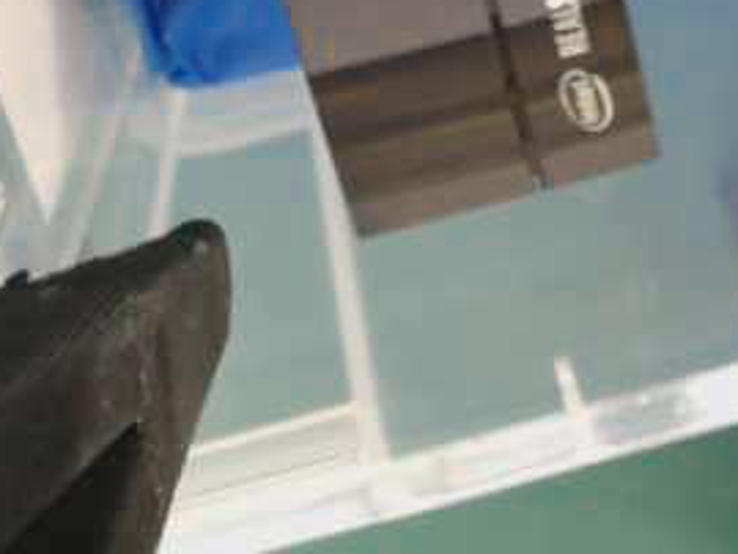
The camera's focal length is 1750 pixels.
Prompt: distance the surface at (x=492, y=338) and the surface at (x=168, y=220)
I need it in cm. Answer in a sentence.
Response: The surface at (x=492, y=338) and the surface at (x=168, y=220) sit about 8.3 centimetres from each other.

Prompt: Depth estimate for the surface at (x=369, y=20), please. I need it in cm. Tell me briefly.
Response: The depth of the surface at (x=369, y=20) is 27.4 centimetres.

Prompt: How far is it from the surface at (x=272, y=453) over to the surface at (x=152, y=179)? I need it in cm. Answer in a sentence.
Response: The distance from the surface at (x=272, y=453) to the surface at (x=152, y=179) is 9.5 centimetres.

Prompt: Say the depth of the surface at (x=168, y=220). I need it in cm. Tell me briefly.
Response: The depth of the surface at (x=168, y=220) is 33.4 centimetres.

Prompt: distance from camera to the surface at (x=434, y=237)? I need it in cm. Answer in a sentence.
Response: Seen from the camera, the surface at (x=434, y=237) lies at a depth of 30.7 centimetres.

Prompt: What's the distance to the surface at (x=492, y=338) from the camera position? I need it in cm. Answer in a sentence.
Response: The camera is separated from the surface at (x=492, y=338) by 27.7 centimetres.

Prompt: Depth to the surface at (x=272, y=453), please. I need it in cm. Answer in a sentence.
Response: Relative to the camera, the surface at (x=272, y=453) sits at a depth of 26.4 centimetres.

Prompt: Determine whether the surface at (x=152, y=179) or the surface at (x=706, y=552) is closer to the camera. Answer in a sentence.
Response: In this photo, of the surface at (x=152, y=179) and the surface at (x=706, y=552), the one closer to the camera is the surface at (x=152, y=179).

